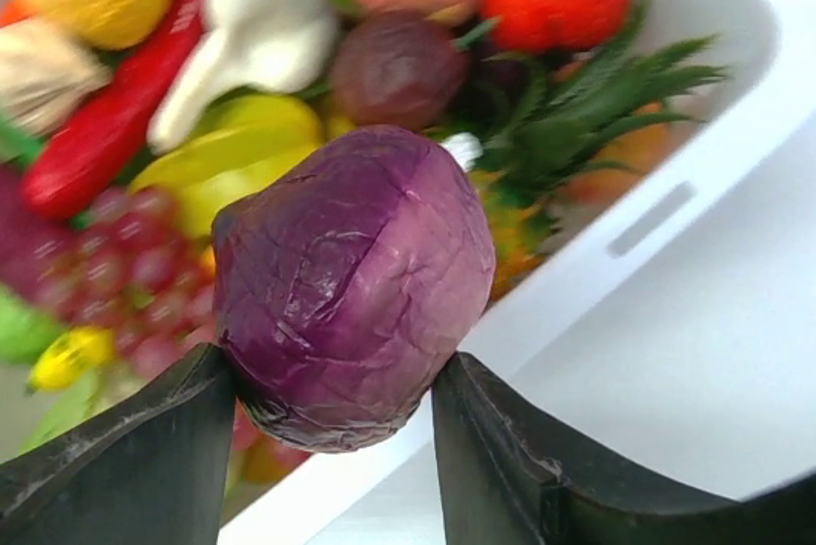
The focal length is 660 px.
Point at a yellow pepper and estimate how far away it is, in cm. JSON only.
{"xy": [256, 132], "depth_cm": 27.9}
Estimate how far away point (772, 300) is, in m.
0.36
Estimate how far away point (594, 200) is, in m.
0.29
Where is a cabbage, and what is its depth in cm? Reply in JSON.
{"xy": [356, 246], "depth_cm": 11.7}
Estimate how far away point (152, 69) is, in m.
0.28
